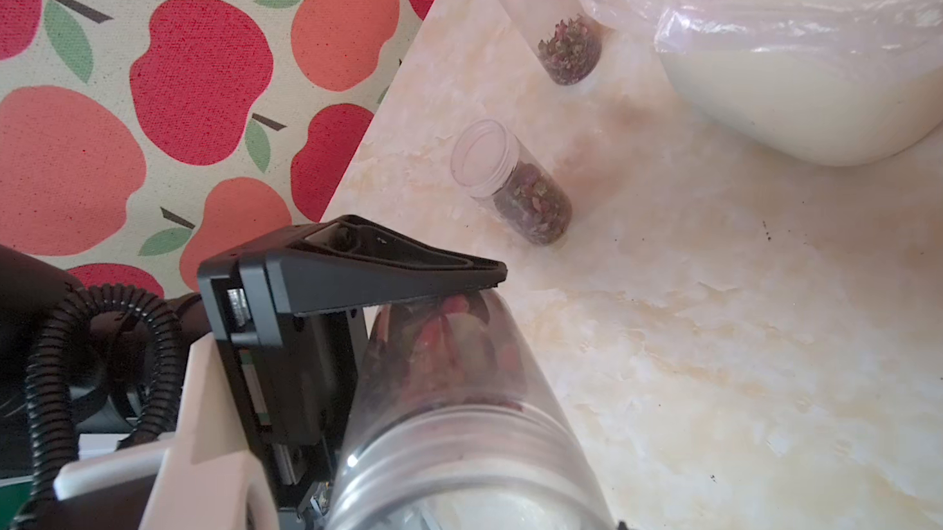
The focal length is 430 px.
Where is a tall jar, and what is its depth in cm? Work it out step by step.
Pixel: (444, 437)
Edge pixels: (332, 501), (604, 501)
Apparent span = 604 − 332 = 272 px
Real span ≈ 5.3 cm
Distance = focal length × real span / apparent span = 430 × 5.3 / 272 = 8.4 cm
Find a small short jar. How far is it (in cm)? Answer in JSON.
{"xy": [500, 174], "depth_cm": 31.8}
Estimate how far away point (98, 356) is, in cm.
14.8
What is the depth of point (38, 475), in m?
0.12
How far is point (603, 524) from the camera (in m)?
0.08
